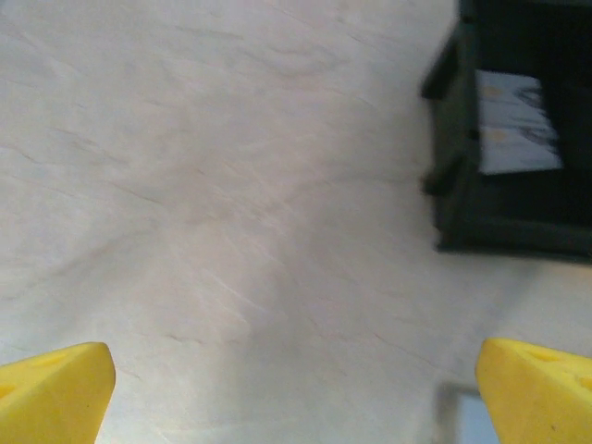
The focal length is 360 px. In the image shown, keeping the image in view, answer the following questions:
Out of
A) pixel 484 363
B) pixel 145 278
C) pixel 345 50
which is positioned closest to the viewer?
pixel 484 363

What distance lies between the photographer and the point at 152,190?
0.279 m

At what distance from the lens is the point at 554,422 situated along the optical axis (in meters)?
0.068

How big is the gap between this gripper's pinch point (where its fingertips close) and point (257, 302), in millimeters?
163

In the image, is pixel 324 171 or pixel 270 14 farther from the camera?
pixel 270 14

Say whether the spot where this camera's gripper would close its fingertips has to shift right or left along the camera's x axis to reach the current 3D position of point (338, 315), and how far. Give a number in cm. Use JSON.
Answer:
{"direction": "right", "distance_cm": 3.2}

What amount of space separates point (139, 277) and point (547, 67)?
1.176 feet

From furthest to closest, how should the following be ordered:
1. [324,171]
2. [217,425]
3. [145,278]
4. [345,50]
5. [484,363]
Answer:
[345,50] > [324,171] > [145,278] > [217,425] > [484,363]

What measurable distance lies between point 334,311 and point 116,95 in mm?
253

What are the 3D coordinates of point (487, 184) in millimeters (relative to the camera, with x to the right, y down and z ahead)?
(149, -29, 274)

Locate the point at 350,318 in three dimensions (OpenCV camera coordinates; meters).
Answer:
(0.041, 0.066, 0.251)

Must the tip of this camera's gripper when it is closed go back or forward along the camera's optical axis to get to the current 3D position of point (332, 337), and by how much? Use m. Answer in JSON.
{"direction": "forward", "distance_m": 0.154}

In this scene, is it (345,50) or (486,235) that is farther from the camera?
(345,50)

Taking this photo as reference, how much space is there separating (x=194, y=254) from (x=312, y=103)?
0.159 m

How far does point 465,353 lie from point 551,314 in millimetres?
71

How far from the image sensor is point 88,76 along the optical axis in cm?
31.3

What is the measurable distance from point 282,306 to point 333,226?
0.070m

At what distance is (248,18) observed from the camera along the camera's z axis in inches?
13.38

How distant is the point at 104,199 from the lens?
276mm

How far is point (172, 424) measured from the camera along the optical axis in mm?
226

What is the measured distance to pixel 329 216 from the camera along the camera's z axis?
0.275 meters

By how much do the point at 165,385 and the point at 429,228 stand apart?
216 millimetres

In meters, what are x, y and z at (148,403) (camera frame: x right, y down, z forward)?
(-0.091, 0.115, 0.230)

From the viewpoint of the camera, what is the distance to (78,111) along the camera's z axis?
301 millimetres

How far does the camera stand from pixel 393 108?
0.309 metres

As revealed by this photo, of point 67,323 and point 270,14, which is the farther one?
point 270,14

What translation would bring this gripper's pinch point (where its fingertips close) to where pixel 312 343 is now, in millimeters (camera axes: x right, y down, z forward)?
(14, 46, 152)
